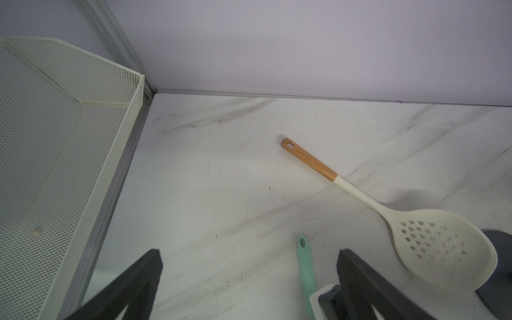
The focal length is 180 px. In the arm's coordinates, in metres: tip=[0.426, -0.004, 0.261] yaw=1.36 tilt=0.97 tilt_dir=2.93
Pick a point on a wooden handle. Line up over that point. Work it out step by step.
Wooden handle: pixel (288, 144)
Where the gripper would land: (252, 261)
Offset right in the picture: about 0.078 m
Offset up in the picture: about 0.205 m
Picture right, in the arm's axes = (cos(yaw), sin(yaw)) = (cos(1.36), sin(1.36)) = (0.209, 0.978)
Picture up, in the arm's axes = (-sin(yaw), cos(yaw)) = (-0.978, 0.209)
Move = offset right * picture right + offset up * picture up = 0.078 * (0.209, 0.978) + 0.205 * (-0.978, 0.209) = (-0.184, 0.119) m
Target = tip + move = (0.426, -0.004) + (-0.184, 0.119) = (0.242, 0.115) m
Distance to move = sqrt((-0.184)^2 + 0.119^2) = 0.219 m
Lined up to begin with (within 0.02 m)? 0.219 >= 0.02, so no
